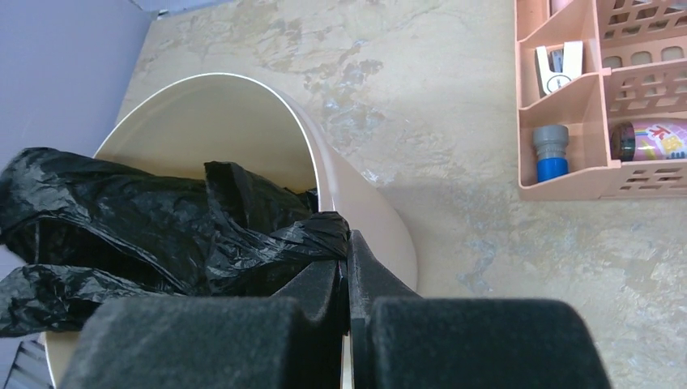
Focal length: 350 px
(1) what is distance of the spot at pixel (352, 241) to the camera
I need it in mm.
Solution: The depth is 126 mm.
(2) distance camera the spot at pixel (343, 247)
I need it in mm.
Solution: It's 119 mm away.
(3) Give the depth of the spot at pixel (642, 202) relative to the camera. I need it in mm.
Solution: Estimated at 319 mm.
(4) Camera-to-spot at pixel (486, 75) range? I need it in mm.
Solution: I'd say 417 mm.
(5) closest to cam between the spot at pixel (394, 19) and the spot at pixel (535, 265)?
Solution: Should be the spot at pixel (535, 265).
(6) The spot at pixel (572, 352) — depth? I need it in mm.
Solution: Roughly 31 mm from the viewpoint.
